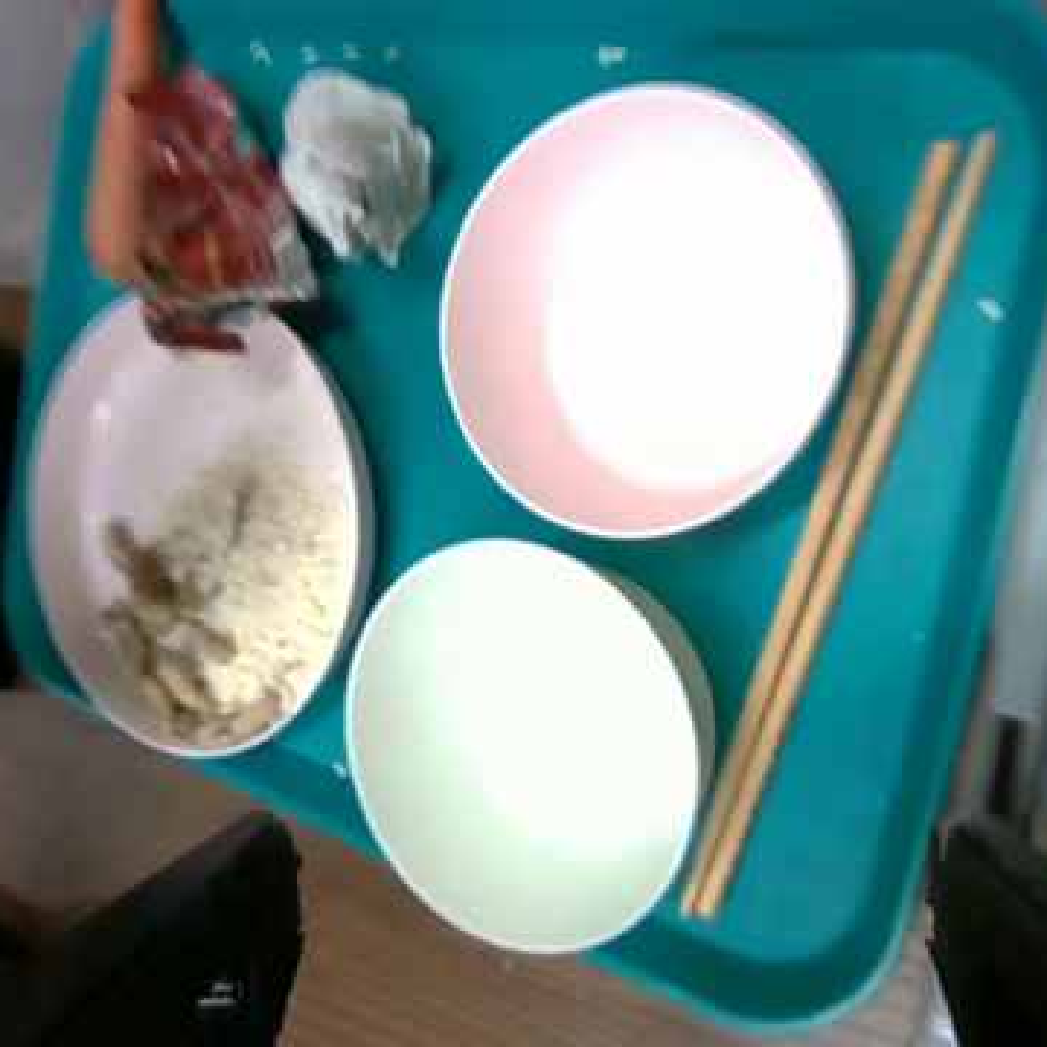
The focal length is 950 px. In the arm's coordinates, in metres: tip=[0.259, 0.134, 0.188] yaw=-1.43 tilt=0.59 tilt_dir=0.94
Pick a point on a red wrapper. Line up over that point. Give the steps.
Red wrapper: pixel (225, 263)
Going straight down, the gripper lands at: (905, 626)
Error right in the picture ≈ -0.242 m
Error up in the picture ≈ 0.120 m
Picture right, in the arm's axes = (cos(yaw), sin(yaw)) = (cos(-1.43), sin(-1.43)) = (0.140, -0.990)
Picture up, in the arm's axes = (-sin(yaw), cos(yaw)) = (0.990, 0.140)
Move = error right · picture right + error up · picture up = -0.242 · (0.140, -0.990) + 0.120 · (0.990, 0.140) = (0.085, 0.256) m
New position = tip + move = (0.259, 0.134) + (0.085, 0.256) = (0.344, 0.390) m
Length of the move = √(0.085² + 0.256²) = 0.270 m
Lined up before the move (within 0.02 m)? 0.270 ≥ 0.02, so no
